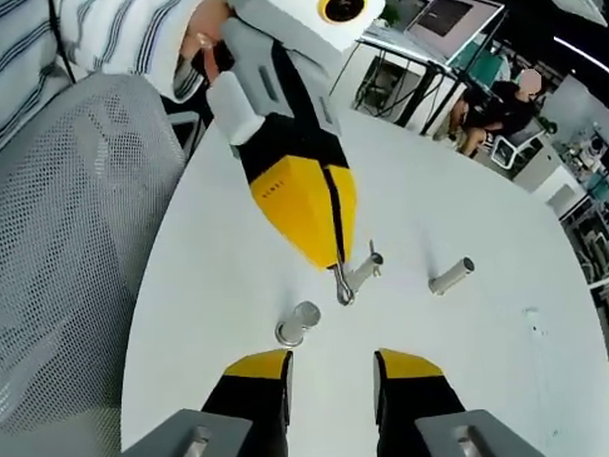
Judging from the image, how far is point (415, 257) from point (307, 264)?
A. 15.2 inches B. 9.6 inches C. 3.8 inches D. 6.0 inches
D
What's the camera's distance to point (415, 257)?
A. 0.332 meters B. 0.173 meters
A
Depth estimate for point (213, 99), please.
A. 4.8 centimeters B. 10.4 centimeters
B
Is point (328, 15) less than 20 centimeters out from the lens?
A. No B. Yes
B
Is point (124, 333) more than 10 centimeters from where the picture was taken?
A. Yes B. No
A
